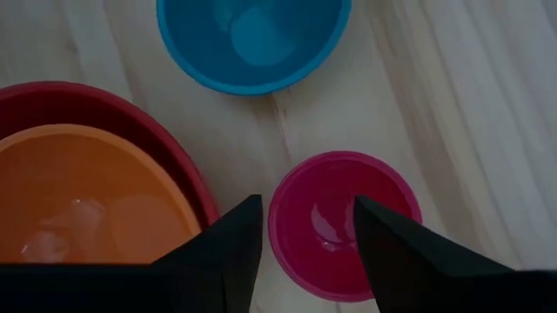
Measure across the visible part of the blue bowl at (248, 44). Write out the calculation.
Real size ~ 12.8 cm
Edges: (167, 47), (333, 47)
Apparent size = 333 - 167 = 166 px
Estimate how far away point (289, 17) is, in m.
0.254
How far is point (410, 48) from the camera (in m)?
0.255
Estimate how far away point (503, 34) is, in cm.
24.4
